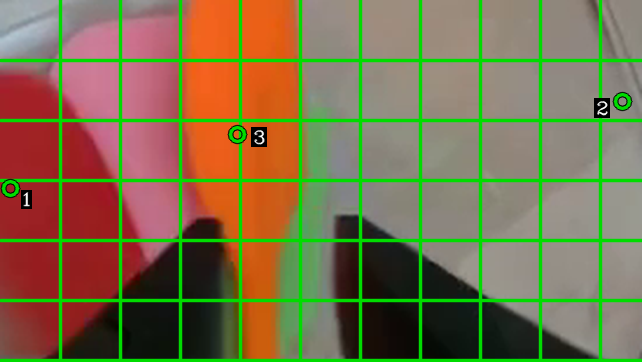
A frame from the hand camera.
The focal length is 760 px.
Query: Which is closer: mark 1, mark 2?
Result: Mark 1
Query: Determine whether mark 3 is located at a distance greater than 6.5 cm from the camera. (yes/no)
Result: Yes
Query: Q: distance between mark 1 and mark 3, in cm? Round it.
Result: Approx. 5 cm
